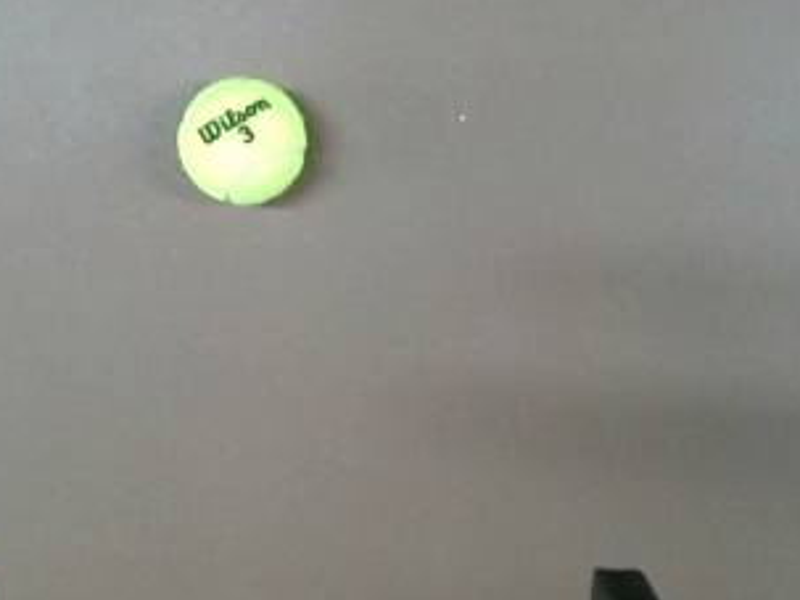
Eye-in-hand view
> Is the tennis ball at (x=244, y=122)'s width under 30 mm? Return a boolean.
false
> Can you tell how far the tennis ball at (x=244, y=122) is from the camera?
529 mm
